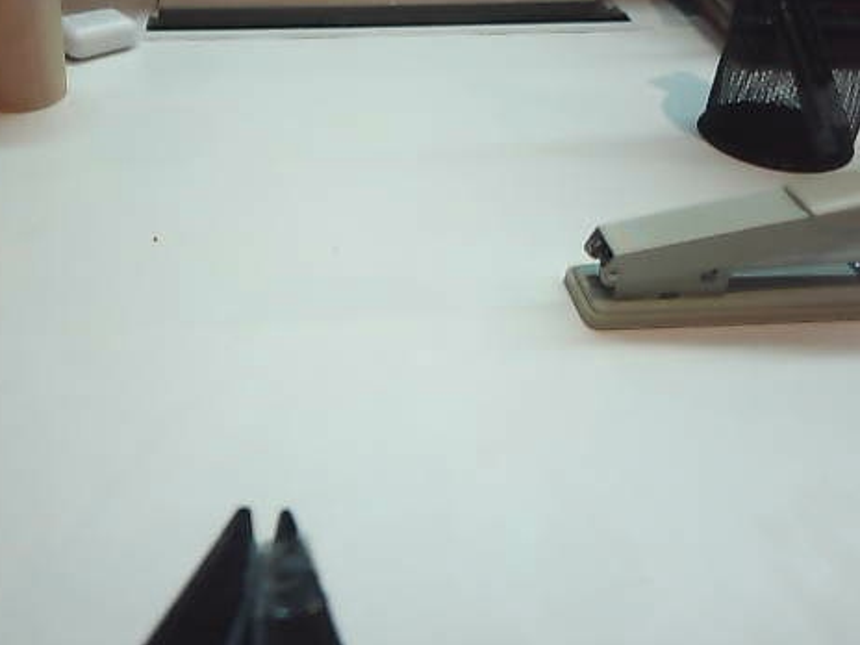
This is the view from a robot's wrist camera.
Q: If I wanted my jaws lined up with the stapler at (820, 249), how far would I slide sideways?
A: right by 0.198 meters
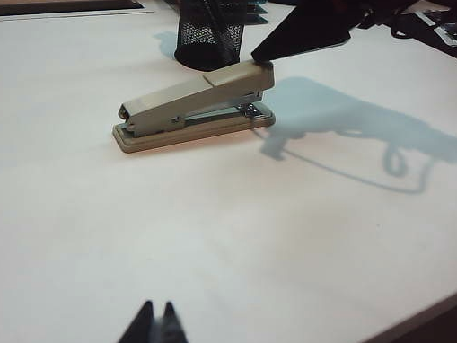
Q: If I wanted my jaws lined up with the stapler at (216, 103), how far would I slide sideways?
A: right by 0.024 meters
